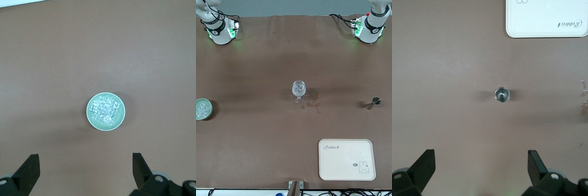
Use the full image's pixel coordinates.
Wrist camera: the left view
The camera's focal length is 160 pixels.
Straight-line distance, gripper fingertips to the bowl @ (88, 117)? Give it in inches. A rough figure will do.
16 in.
